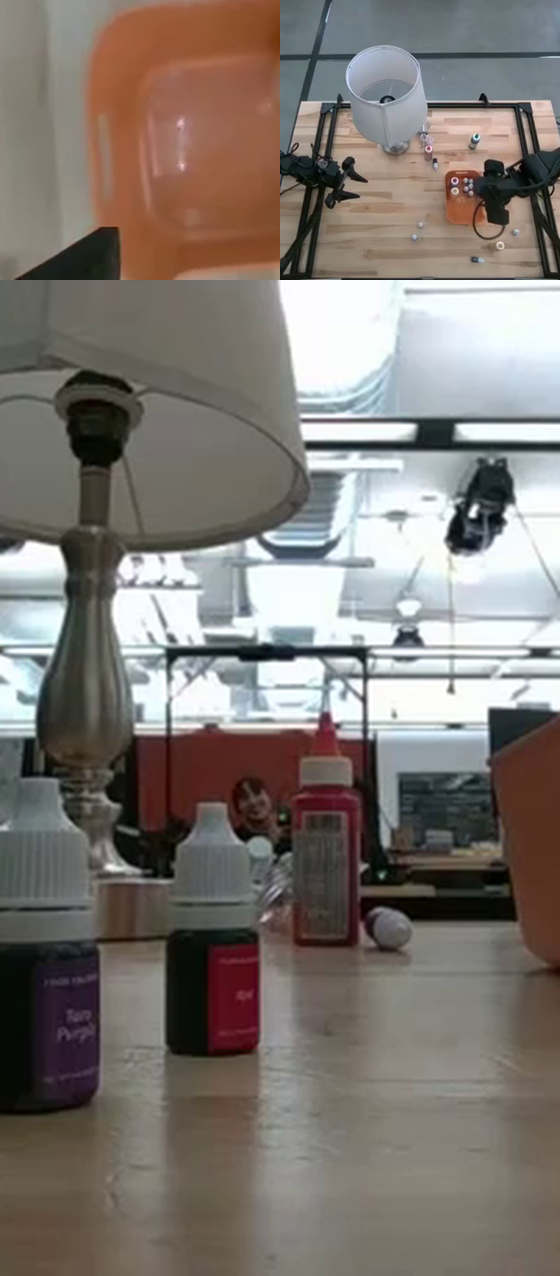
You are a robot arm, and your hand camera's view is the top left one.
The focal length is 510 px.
Operator: Looking at this photo, would you say the surface at (199, 264) is nearer to the camera than the surface at (6, 130)?
Robot: Yes
Operator: What's the depth of the glossy orange plastic tray at (177, 157) in this frame? Report lengths in cm.
Robot: 32.6 cm
Operator: Check whether the distance from the camera to the surface at (230, 55) is below 18 cm.
Robot: No
Operator: How far from the camera would you say the surface at (230, 78) is? Report lengths in cm.
Robot: 32.4 cm
Operator: Compute the depth of the surface at (15, 39) in camera coordinates. Report lengths in cm.
Robot: 34.7 cm
